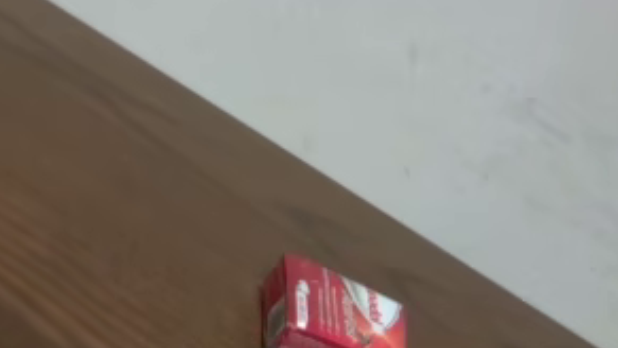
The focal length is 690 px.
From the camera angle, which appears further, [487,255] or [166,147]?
[487,255]

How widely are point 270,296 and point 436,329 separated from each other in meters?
0.162

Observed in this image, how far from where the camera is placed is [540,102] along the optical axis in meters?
0.583

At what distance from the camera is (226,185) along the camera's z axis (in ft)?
1.727

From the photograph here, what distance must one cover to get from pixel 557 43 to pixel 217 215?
0.993 ft

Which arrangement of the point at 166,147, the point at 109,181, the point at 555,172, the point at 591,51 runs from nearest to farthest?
1. the point at 109,181
2. the point at 166,147
3. the point at 591,51
4. the point at 555,172

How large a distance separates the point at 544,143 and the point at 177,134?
306 mm

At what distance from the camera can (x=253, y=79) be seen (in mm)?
625

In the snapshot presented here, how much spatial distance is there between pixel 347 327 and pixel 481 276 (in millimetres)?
289

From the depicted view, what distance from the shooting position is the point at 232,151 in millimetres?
582

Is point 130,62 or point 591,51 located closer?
point 591,51

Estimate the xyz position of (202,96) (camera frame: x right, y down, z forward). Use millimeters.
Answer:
(-100, -72, 641)

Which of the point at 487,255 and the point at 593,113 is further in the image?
the point at 487,255

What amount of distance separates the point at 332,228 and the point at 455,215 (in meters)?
0.133

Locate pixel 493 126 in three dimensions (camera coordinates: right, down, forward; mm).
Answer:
(154, -40, 597)

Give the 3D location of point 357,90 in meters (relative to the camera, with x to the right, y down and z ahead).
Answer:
(0.041, -0.072, 0.609)

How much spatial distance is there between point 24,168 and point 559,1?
41.5 centimetres

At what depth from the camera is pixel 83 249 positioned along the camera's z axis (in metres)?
0.379

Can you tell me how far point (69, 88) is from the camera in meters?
0.523

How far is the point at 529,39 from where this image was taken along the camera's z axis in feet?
1.863

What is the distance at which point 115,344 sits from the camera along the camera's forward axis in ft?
1.092

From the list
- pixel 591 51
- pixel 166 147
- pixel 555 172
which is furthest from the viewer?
pixel 555 172

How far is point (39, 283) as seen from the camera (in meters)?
0.339
